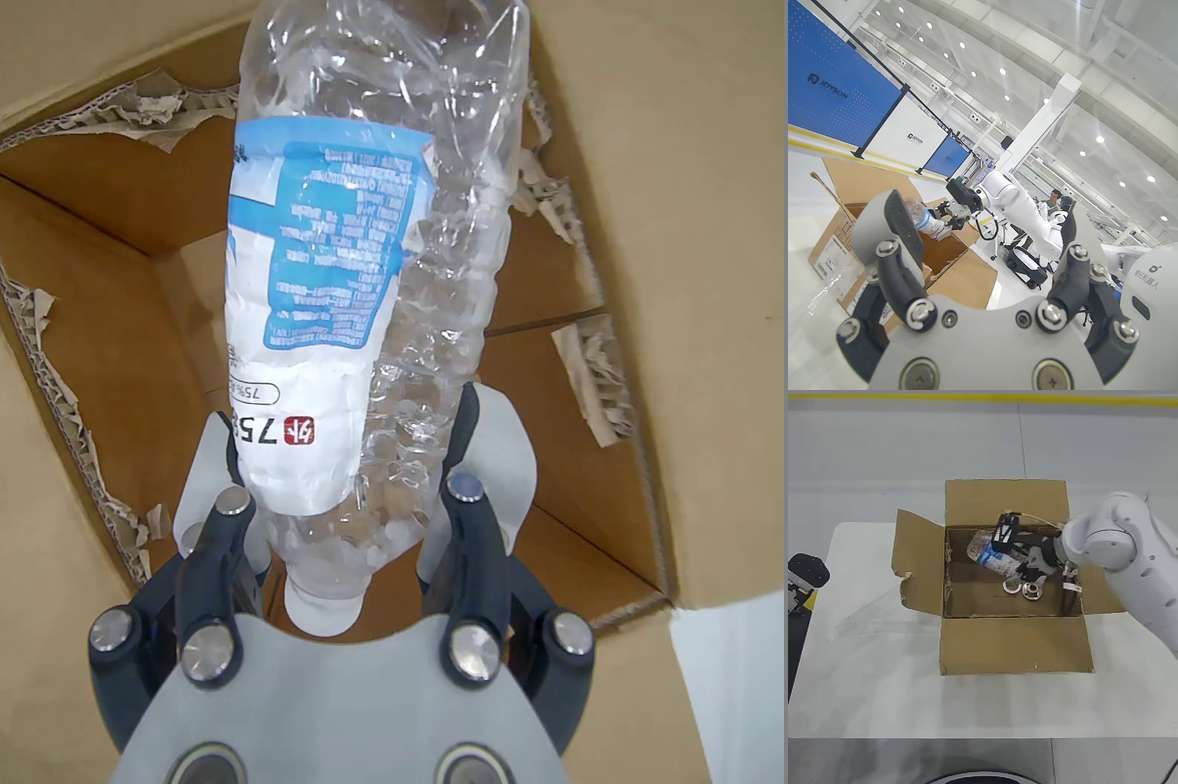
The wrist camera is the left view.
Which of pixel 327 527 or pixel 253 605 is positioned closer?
pixel 253 605

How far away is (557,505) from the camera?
25.1 cm

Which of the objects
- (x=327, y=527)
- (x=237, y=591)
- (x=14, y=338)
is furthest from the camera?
(x=14, y=338)

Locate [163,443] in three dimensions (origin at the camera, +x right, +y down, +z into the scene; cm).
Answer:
(-13.6, 3.3, 20.5)

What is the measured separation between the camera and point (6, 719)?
0.120 m

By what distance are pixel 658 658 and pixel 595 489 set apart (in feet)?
0.254

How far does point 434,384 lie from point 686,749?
0.217 metres

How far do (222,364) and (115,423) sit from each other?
0.124m

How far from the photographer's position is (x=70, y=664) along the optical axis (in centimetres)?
12.8

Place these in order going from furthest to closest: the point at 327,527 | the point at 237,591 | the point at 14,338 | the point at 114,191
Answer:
the point at 114,191, the point at 14,338, the point at 327,527, the point at 237,591

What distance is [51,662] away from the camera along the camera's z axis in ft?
0.412

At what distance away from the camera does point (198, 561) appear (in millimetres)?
69

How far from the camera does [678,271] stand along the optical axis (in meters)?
0.143

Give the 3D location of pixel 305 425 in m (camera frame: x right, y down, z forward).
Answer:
(-0.020, 0.009, 0.081)

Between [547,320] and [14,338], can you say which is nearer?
[14,338]

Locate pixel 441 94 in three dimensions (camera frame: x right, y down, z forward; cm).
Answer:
(1.1, -6.4, 7.7)

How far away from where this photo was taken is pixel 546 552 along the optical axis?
0.239 metres

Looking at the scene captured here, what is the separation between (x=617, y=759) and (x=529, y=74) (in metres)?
0.298

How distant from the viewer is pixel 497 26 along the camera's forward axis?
3.06 inches

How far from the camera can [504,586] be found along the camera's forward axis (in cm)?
6.8

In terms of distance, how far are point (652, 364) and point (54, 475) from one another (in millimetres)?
240

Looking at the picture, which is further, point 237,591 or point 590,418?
point 590,418

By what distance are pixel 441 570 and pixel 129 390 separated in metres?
0.195
